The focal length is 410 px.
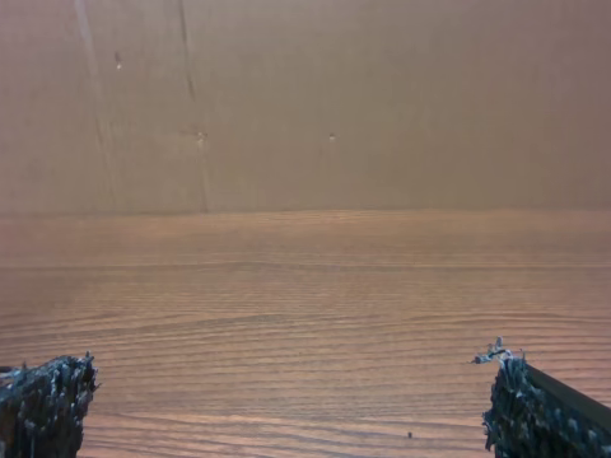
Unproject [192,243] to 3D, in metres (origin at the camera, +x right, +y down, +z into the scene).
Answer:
(-0.151, 0.020, 0.551)

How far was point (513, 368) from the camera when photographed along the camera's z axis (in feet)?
0.294

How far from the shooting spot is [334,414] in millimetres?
302

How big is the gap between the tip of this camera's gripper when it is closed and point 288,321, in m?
0.311

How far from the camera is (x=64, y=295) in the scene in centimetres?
45.0

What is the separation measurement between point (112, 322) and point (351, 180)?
1.236ft

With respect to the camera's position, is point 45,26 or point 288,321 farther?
point 45,26

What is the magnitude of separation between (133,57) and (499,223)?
1.815ft

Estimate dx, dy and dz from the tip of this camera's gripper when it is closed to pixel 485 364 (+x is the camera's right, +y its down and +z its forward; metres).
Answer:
(0.150, 0.077, 0.247)

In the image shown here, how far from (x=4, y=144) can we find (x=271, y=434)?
0.608m

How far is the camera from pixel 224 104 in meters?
0.578

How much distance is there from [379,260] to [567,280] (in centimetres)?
19.9

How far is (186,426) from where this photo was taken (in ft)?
0.971

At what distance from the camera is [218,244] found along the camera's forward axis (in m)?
0.545

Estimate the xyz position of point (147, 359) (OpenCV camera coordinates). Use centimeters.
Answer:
(-13.9, 11.5, 35.9)

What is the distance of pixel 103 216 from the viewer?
64.1 centimetres

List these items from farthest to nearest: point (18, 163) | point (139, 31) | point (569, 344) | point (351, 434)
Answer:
point (18, 163) > point (139, 31) > point (569, 344) > point (351, 434)

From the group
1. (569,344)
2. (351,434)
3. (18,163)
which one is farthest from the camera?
(18,163)

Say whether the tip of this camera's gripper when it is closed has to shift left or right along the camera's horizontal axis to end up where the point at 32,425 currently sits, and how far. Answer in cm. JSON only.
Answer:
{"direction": "left", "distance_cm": 4.7}

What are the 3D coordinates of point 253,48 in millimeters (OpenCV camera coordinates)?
(-69, -239, 544)

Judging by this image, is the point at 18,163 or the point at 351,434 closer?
the point at 351,434

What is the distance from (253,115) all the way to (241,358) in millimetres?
355

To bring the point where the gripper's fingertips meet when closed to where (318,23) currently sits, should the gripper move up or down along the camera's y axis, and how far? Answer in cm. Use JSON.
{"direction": "up", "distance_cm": 29.9}

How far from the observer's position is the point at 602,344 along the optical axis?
0.358m

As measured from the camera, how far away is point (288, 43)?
1.773ft

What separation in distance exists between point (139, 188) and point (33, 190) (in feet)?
0.573

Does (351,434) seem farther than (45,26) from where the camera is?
No
